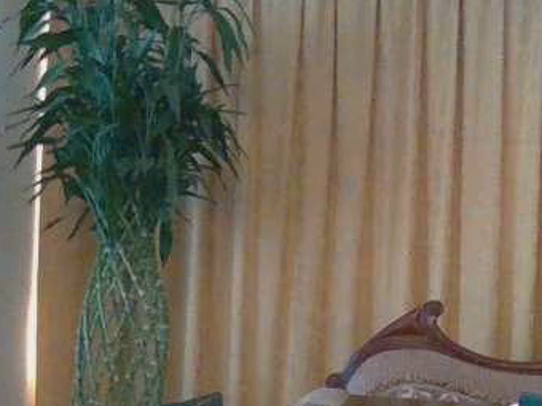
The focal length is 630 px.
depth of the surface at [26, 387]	2.85 m.
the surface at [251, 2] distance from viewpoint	2.84 m.
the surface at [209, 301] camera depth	2.73 m.
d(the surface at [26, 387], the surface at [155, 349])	0.99 m.
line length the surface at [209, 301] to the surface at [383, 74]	1.22 m.
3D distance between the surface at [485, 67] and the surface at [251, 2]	1.05 m.
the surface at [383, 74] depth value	2.66 m.
